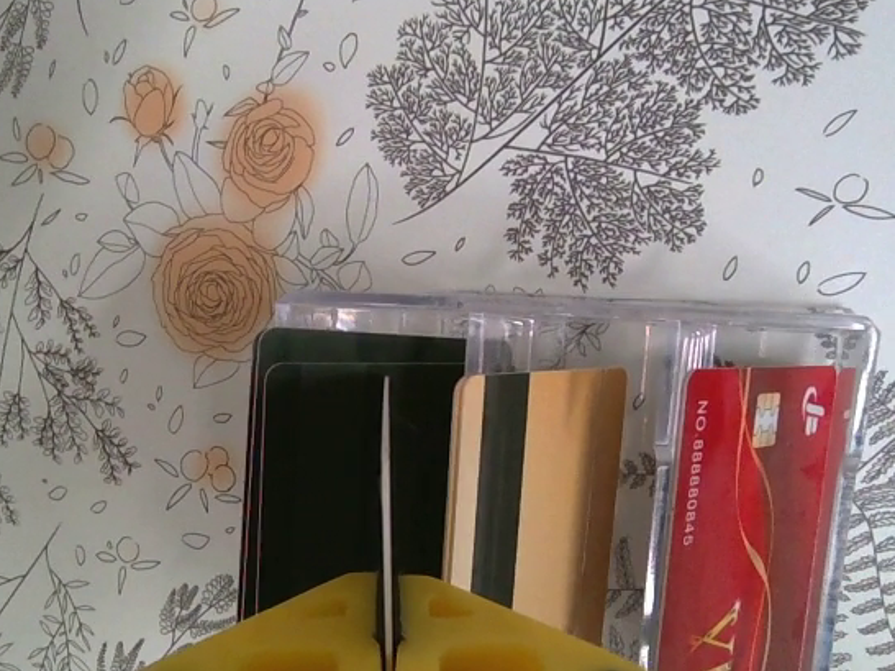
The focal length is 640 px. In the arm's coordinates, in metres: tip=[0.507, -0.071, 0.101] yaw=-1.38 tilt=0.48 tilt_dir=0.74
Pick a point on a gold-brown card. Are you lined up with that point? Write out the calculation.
Gold-brown card: pixel (536, 437)
Where the gripper would land: (415, 564)
Offset right in the picture ≈ 0.020 m
Offset up in the picture ≈ 0.021 m
Picture right, in the arm's axes = (cos(yaw), sin(yaw)) = (cos(-1.38), sin(-1.38)) = (0.190, -0.982)
Picture up, in the arm's axes = (-sin(yaw), cos(yaw)) = (0.982, 0.190)
Move = offset right × picture right + offset up × picture up = 0.020 × (0.190, -0.982) + 0.021 × (0.982, 0.190) = (0.024, -0.016) m
Target = tip + move = (0.507, -0.071) + (0.024, -0.016) = (0.531, -0.087) m
Length of the move = √(0.024² + (-0.016)²) = 0.029 m
Lined up (within 0.02 m)? 0.029 ≥ 0.02, so no
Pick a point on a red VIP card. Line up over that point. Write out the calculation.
Red VIP card: pixel (766, 429)
Where the gripper would land: (415, 564)
Offset right in the picture ≈ 0.064 m
Offset up in the picture ≈ 0.020 m
Picture right, in the arm's axes = (cos(yaw), sin(yaw)) = (cos(-1.38), sin(-1.38)) = (0.190, -0.982)
Picture up, in the arm's axes = (-sin(yaw), cos(yaw)) = (0.982, 0.190)
Move = offset right × picture right + offset up × picture up = 0.064 × (0.190, -0.982) + 0.020 × (0.982, 0.190) = (0.032, -0.059) m
Target = tip + move = (0.507, -0.071) + (0.032, -0.059) = (0.539, -0.130) m
Length of the move = √(0.032² + (-0.059)²) = 0.067 m
Lined up before moving (within 0.02 m)? 0.067 ≥ 0.02, so no
